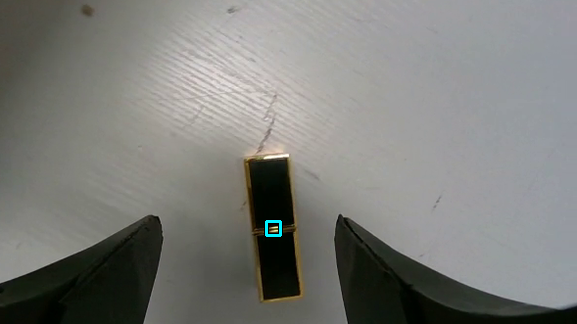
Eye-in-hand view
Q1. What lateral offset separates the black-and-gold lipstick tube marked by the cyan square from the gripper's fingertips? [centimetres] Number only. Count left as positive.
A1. -1.1

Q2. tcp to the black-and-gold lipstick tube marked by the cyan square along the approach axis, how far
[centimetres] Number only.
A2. 2.2

